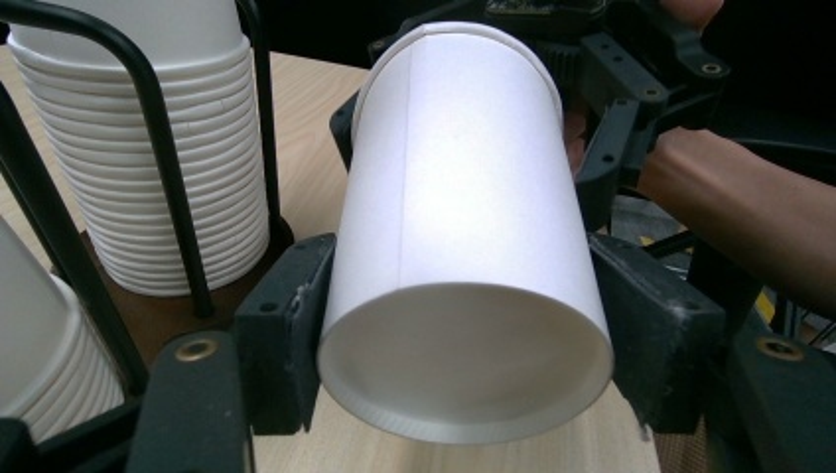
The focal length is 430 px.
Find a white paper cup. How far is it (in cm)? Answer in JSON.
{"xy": [466, 351], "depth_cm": 7.3}
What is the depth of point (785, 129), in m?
0.330
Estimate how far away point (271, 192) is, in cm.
21.7
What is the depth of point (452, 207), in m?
0.070
